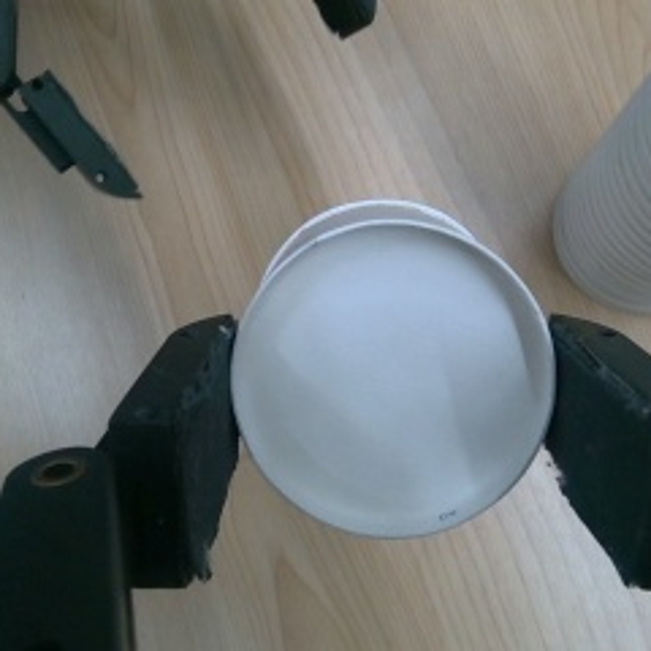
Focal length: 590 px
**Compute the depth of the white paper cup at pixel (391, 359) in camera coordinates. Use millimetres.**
Depth: 91 millimetres.

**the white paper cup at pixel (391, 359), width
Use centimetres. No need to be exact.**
Best guess: 5 centimetres.

